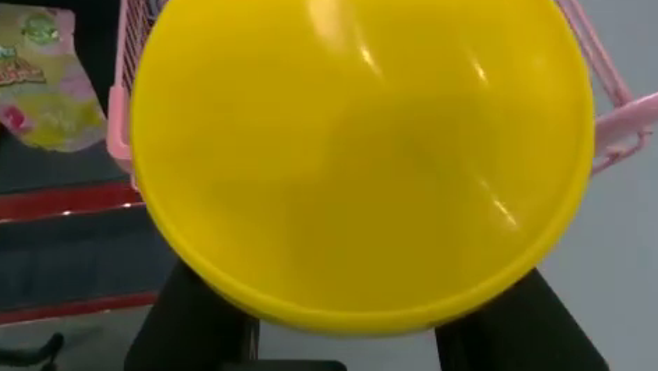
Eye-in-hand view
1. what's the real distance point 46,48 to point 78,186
~196 mm
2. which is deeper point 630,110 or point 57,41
point 57,41
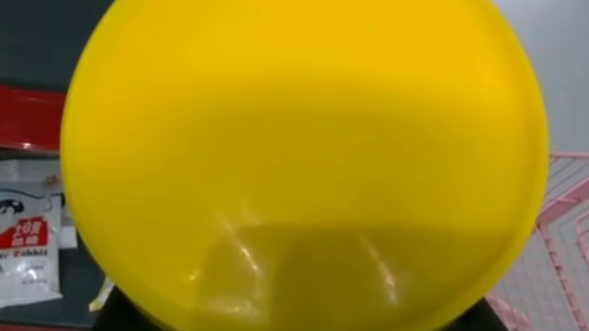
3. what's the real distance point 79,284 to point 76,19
~419 mm
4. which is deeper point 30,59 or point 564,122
point 564,122
